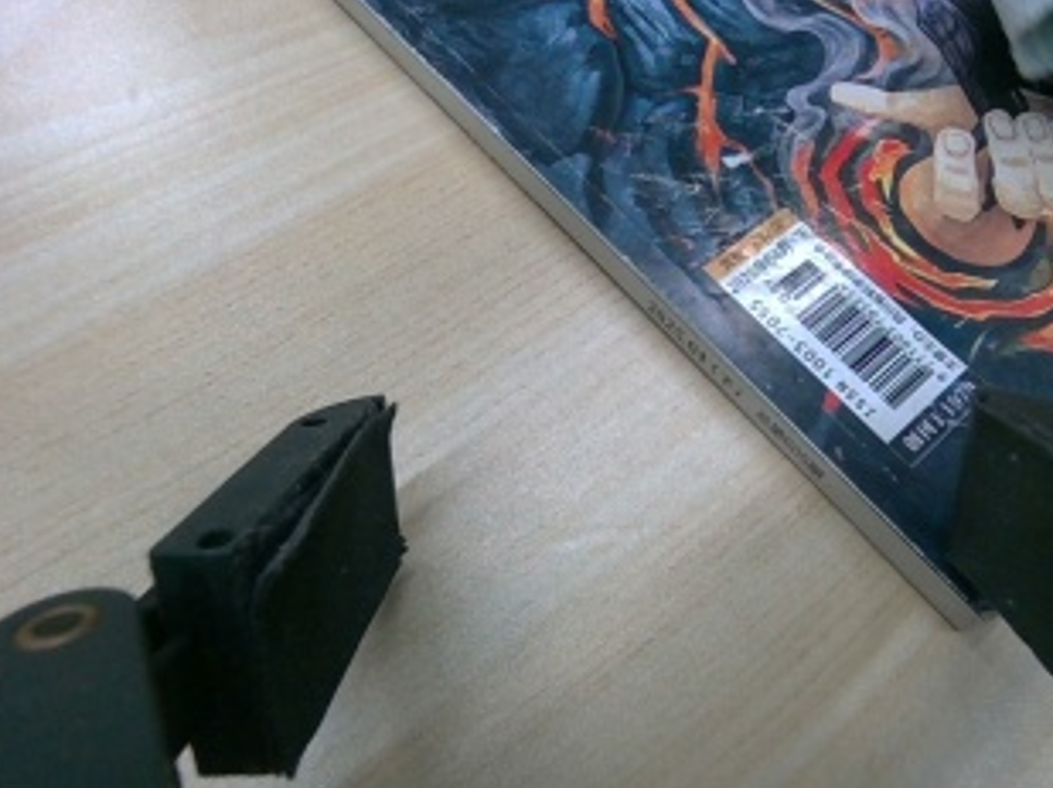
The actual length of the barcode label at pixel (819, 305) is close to 3.5 centimetres.
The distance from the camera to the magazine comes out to 12.4 centimetres.
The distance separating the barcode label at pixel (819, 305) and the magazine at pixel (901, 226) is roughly 2.3 centimetres.
